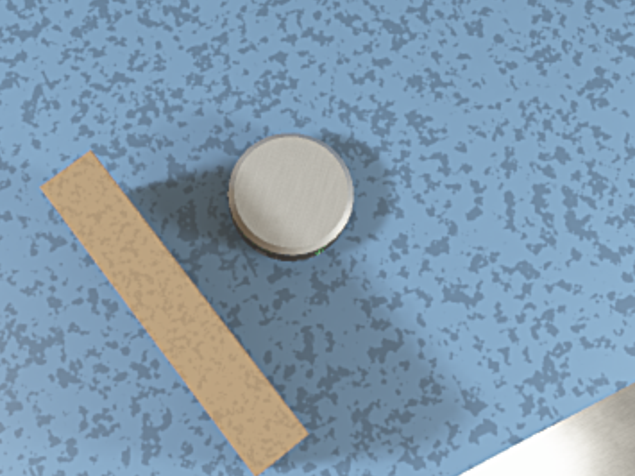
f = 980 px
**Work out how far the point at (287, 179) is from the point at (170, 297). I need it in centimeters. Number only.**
14.0

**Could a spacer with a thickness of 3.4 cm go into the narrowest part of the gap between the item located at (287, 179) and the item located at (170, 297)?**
Yes

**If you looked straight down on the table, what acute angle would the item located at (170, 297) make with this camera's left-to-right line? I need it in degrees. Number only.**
51

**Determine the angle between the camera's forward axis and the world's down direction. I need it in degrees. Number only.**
12

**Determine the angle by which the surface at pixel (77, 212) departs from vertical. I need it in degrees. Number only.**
90

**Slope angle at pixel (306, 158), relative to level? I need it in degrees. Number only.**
0

